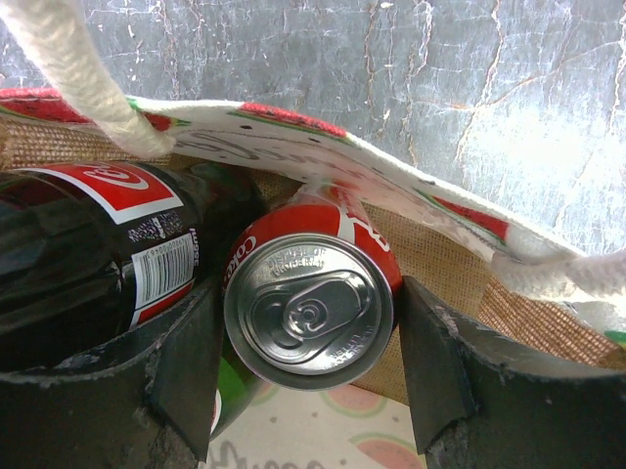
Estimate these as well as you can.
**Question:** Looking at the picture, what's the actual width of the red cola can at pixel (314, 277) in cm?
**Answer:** 6.1

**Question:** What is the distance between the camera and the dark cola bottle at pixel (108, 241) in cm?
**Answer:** 9.0

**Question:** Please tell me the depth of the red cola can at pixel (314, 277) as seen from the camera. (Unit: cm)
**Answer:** 11.8

